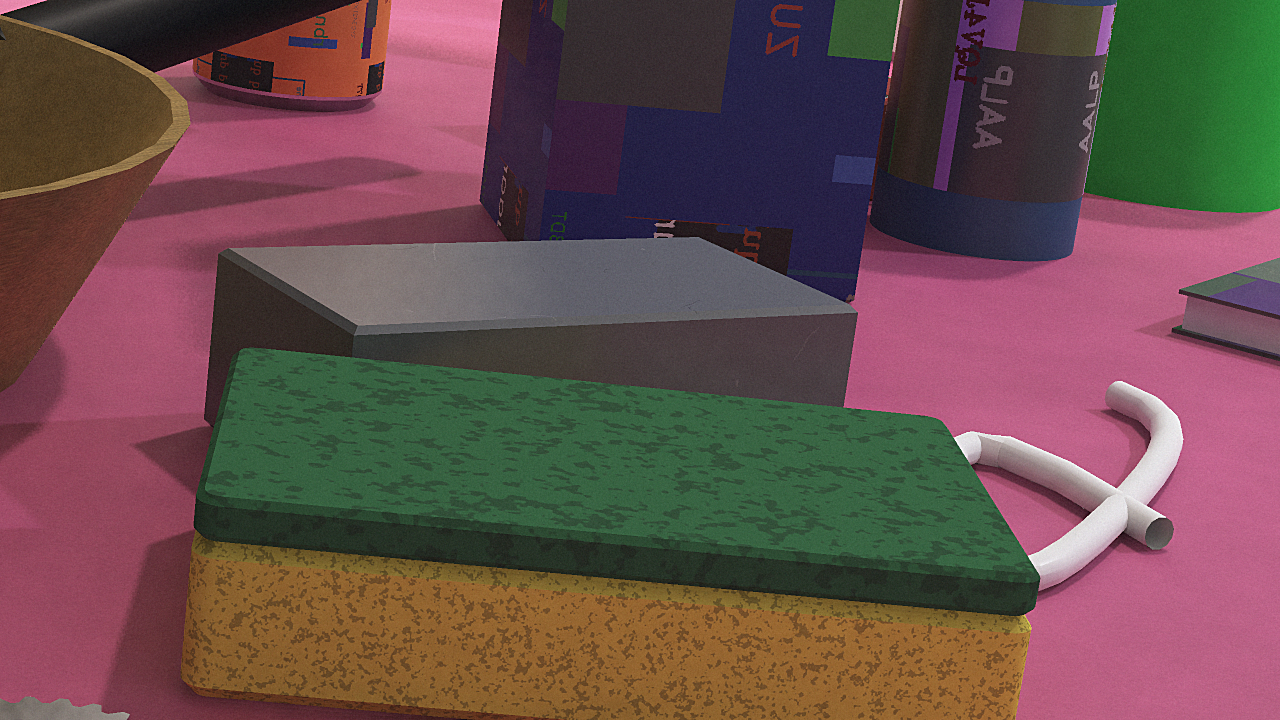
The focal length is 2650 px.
Question: Depth estimate for the sponge at column 592, row 552, please. Answer in a sentence.
Answer: The depth is 13 inches.

Question: What's the distance to point column 1269, row 485 from the camera position? Tell me briefly.
Answer: Close to 19 inches.

Question: Where along the depth axis is point column 823, row 676, counting from the camera? Tell me briefly.
Answer: Approximately 13 inches.

Question: what is distance of point column 533, row 28 to the camera
Tell me briefly.
Answer: Roughly 23 inches.

Question: What's the spatial distance between point column 533, row 28 and the sponge at column 592, row 552? Answer in a sentence.
Answer: That's roughly 11 inches.

Question: depth from camera for point column 1189, row 200
Tell me briefly.
Answer: 30 inches.

